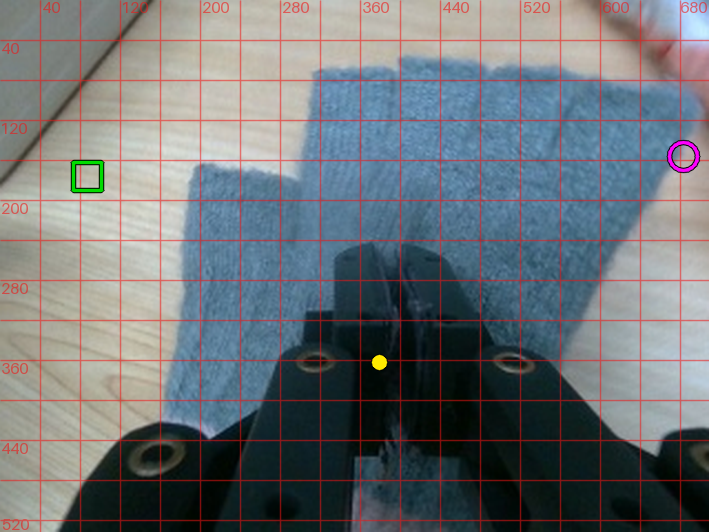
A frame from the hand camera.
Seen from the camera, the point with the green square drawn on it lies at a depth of 0.212 m.
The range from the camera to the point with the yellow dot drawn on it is 0.075 m.
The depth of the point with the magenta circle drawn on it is 0.170 m.
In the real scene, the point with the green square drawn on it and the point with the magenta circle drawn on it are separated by 0.239 m, point to point.
